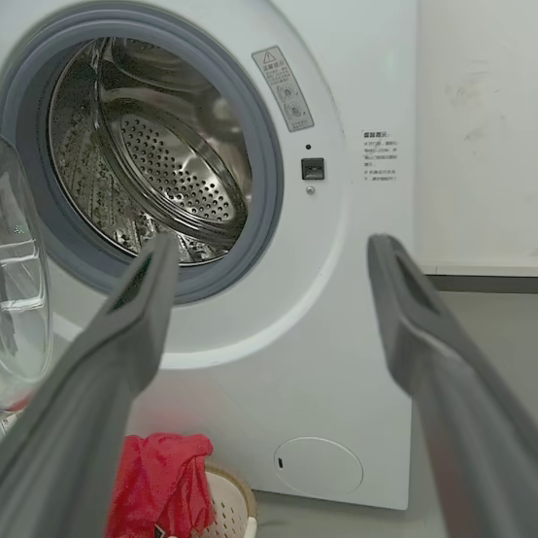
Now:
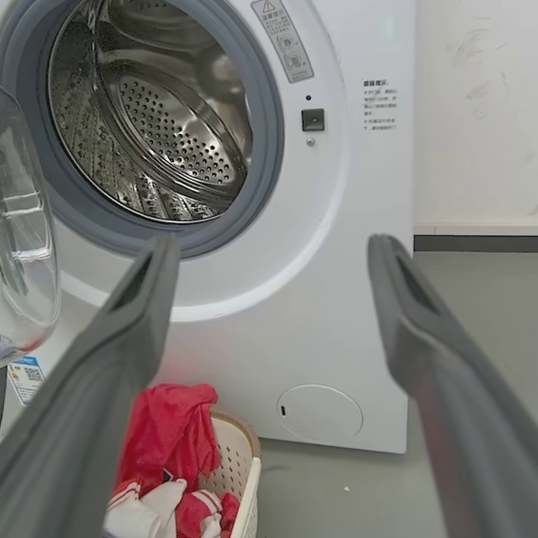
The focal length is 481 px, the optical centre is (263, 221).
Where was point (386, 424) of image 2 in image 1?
[388, 479]
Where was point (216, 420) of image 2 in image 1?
[210, 475]
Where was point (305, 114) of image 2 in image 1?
[305, 162]
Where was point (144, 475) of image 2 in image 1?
[134, 531]
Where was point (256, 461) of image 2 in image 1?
[252, 521]
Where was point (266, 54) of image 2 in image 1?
[266, 104]
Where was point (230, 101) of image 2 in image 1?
[231, 140]
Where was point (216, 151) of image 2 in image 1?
[215, 188]
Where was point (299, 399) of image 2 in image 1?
[297, 452]
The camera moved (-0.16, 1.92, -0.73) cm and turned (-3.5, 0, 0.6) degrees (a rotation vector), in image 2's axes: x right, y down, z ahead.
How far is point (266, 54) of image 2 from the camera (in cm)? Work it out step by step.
In image 1: (266, 104)
Lens distortion: small
Corrected for the turn = (266, 104) rotated by (3.5, 0, -0.6) degrees = (265, 72)
Disparity in y = 72 - 54 = 18 px
Pixels from centre = 72 - 221 = -149 px
Depth = (focal length * move down - pixels from centre * move ahead) / disparity = (481 * 1.92 - (-149) * (-0.73)) / 18 = (923.52 - 108.77) / 18 = 814.75 / 18 = 45.3 cm
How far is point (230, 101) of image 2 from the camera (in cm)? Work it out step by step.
In image 1: (231, 140)
Lens distortion: small
Corrected for the turn = (231, 140) rotated by (3.5, 0, -0.6) degrees = (230, 110)
Disparity in y = 110 - 101 = 9 px, too small to triangulate
Depth ~ 87.1 cm
